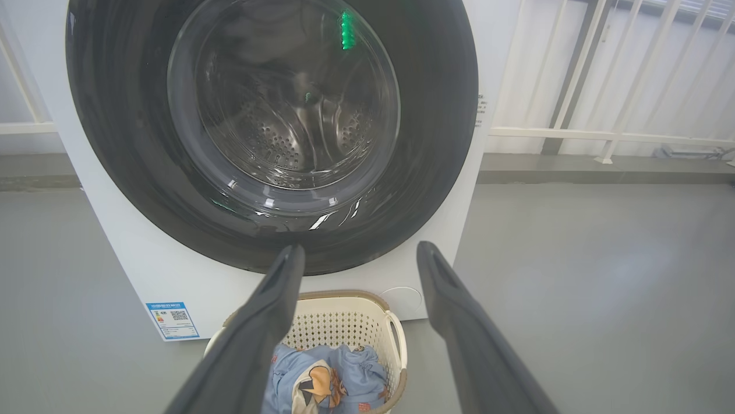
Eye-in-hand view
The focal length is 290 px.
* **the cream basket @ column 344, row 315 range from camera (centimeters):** 54.8
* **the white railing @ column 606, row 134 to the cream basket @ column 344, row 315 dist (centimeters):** 145.2
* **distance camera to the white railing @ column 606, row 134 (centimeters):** 128.0
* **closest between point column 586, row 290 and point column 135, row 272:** point column 135, row 272
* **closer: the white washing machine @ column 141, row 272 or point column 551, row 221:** white washing machine @ column 141, row 272
